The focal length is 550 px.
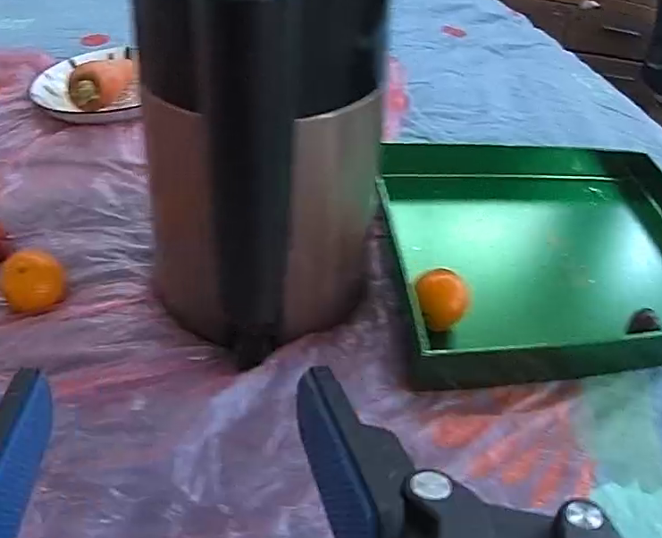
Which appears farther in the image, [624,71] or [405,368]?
[624,71]

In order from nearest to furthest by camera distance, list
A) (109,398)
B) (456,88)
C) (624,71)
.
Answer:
(109,398)
(456,88)
(624,71)

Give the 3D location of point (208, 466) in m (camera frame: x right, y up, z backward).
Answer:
(-0.056, -0.099, -0.257)

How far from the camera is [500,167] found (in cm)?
47.5

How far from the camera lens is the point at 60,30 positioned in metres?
0.69

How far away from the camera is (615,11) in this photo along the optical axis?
153.8 cm

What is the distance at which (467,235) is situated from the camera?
0.42m

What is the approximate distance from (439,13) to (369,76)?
0.72 metres

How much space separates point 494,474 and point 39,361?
268 millimetres

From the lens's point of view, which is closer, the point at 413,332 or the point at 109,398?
the point at 109,398

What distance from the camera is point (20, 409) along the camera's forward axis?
0.308 ft

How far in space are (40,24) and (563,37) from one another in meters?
1.57

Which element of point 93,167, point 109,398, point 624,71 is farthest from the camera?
point 624,71

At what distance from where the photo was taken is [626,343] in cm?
30.9

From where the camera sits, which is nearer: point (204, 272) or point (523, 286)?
point (204, 272)

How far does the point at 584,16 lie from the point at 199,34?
71.77 inches

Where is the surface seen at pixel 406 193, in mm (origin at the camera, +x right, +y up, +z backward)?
(64, 61, -453)

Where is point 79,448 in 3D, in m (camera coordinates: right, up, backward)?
(-0.125, -0.096, -0.254)

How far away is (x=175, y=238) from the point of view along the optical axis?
0.985ft

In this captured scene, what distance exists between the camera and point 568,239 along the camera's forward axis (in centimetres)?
42.3

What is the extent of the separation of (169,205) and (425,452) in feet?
0.62

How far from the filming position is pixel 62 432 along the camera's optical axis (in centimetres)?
25.8

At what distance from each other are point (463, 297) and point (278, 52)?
21.8 cm
